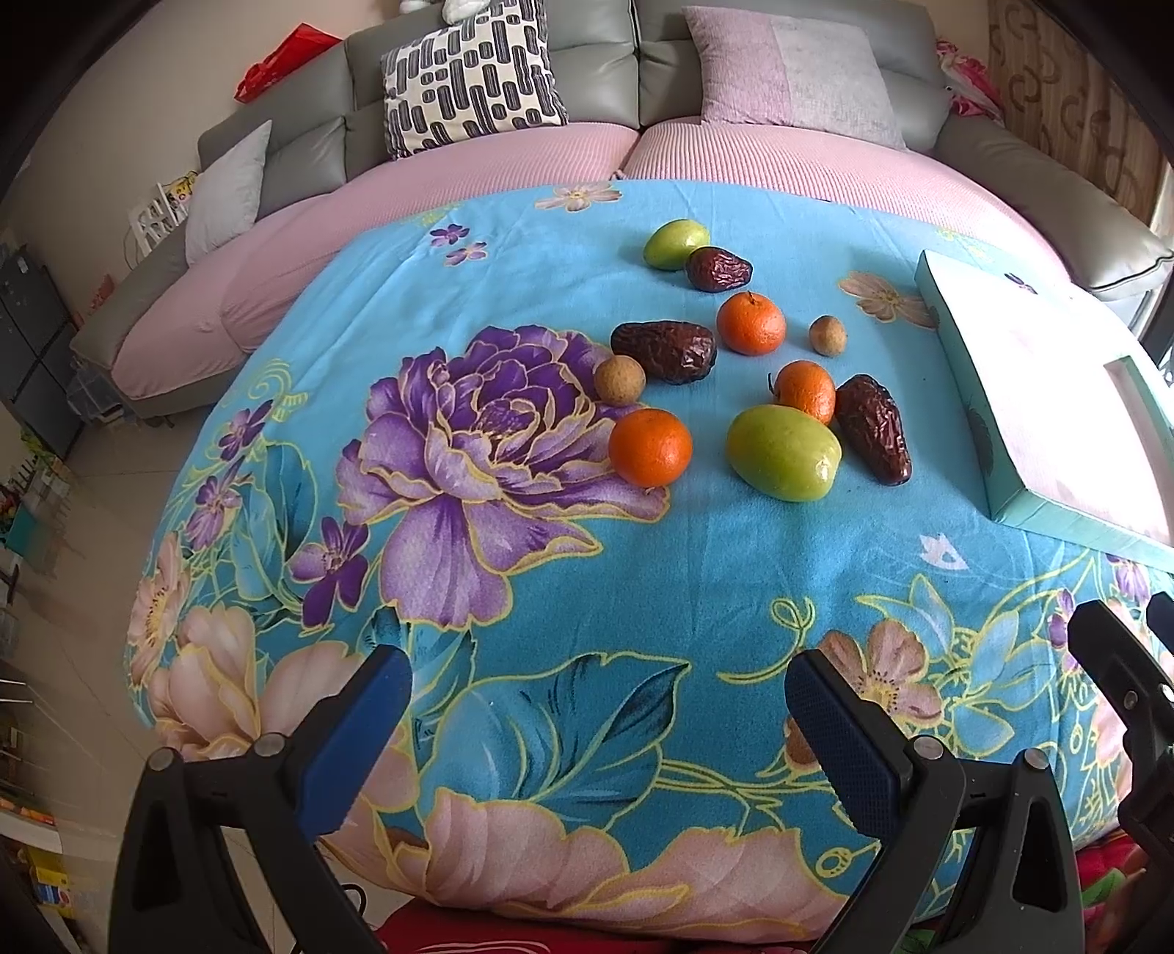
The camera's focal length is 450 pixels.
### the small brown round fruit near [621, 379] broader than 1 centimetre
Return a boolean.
true

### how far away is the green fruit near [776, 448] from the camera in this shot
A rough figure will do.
Estimated at 17 centimetres.

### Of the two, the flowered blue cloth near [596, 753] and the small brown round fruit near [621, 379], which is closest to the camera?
Closer: the flowered blue cloth

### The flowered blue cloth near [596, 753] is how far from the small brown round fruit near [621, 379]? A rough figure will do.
It's about 17 centimetres.

